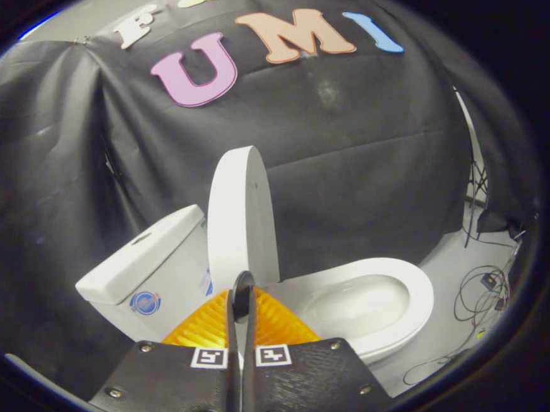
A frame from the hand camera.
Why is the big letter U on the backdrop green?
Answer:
The letter U isn't green; it is purple.
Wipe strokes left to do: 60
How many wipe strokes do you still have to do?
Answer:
I still have 60 wipe strokes left to do.
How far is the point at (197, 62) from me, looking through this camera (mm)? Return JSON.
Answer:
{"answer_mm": 526}
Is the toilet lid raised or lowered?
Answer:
The toilet lid is raised.
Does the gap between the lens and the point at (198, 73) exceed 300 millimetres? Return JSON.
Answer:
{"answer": true}
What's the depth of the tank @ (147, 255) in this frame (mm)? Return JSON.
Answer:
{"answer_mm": 246}
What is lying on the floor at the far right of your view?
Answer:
Some dark cables are lying on the floor there.
